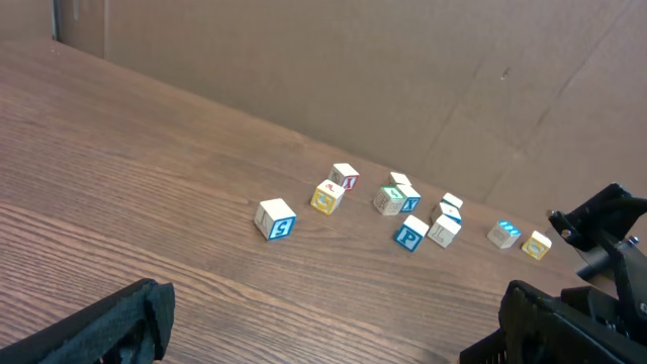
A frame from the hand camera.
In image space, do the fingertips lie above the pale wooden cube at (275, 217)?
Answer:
No.
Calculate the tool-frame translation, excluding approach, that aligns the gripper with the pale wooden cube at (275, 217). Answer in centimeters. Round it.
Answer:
It's 5 centimetres to the left and 11 centimetres down in the gripper's frame.
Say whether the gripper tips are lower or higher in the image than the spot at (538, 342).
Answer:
In the image, the gripper tips appear higher than the spot at (538, 342).
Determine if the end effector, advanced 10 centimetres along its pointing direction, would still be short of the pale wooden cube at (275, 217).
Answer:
Yes.
